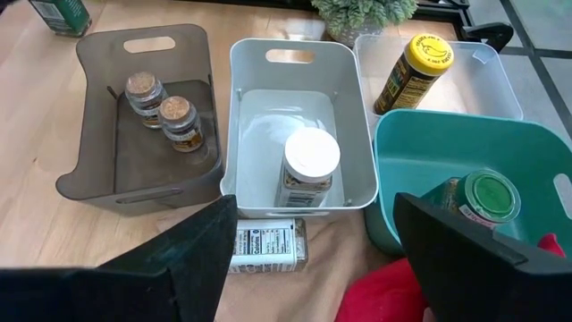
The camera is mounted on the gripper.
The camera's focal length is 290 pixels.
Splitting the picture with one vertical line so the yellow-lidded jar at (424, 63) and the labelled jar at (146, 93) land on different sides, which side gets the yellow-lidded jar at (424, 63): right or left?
right

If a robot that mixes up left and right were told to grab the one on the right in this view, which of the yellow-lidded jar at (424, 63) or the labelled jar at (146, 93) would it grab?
the labelled jar

